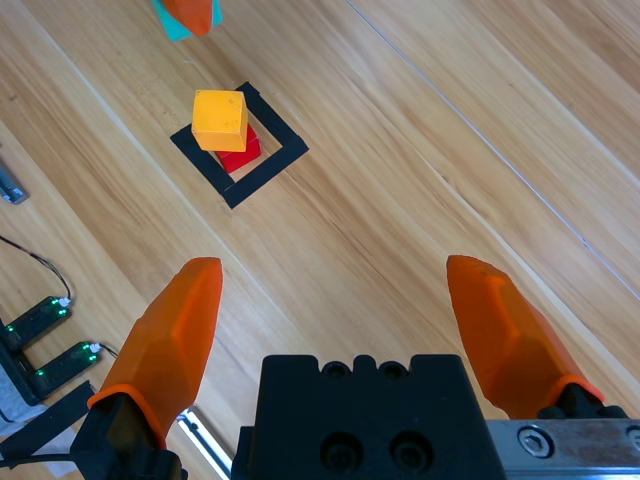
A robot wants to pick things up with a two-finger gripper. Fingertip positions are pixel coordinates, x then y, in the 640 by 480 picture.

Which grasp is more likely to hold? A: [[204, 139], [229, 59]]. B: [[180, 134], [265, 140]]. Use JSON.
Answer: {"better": "B", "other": "finger_hits_object"}

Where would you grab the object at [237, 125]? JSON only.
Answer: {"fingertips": [[189, 127], [258, 130]]}

